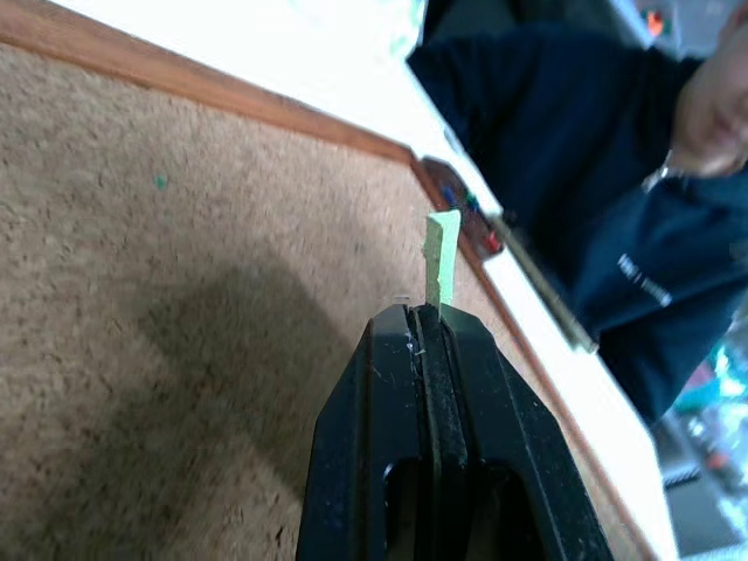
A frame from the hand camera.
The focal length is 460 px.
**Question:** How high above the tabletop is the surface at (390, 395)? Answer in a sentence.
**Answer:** It's 45 millimeters up.

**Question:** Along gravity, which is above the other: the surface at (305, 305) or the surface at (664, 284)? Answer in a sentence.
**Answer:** It's the surface at (664, 284).

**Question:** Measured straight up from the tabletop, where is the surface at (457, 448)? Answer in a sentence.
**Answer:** It's 51 millimeters up.

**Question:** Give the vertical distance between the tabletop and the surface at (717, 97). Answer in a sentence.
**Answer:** It's 233 millimeters up.

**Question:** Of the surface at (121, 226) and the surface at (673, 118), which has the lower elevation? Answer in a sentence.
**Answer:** The surface at (121, 226) is lower.

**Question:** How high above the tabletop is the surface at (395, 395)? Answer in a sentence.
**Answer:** It's 46 millimeters up.

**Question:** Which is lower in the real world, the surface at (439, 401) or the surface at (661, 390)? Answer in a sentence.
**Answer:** It's the surface at (661, 390).

